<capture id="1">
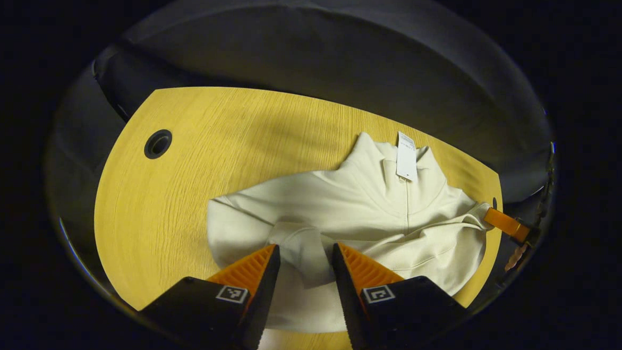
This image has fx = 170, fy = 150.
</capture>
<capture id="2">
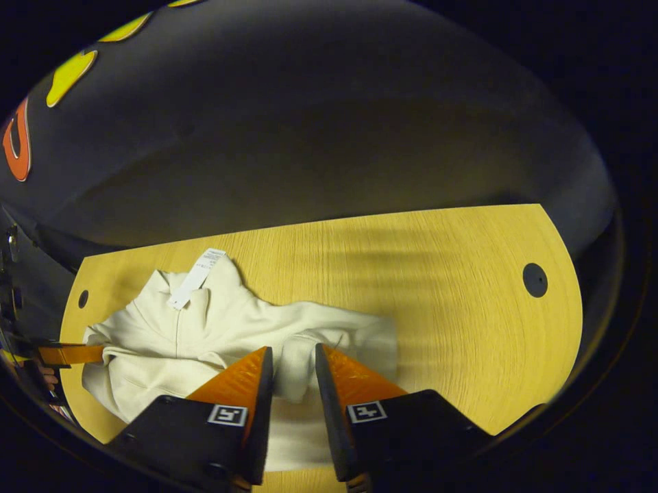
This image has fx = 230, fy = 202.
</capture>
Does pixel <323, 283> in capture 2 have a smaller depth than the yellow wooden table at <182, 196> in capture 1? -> nope
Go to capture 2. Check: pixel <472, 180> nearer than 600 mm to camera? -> yep
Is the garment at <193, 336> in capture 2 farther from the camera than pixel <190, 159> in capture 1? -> yep
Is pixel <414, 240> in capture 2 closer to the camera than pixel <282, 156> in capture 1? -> nope
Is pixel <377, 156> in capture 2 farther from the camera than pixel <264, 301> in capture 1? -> yep
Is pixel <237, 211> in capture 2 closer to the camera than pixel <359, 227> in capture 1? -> nope
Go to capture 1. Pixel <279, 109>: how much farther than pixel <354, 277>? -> 127 mm
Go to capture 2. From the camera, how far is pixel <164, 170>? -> 208 mm
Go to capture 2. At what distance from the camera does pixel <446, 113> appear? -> 161 mm
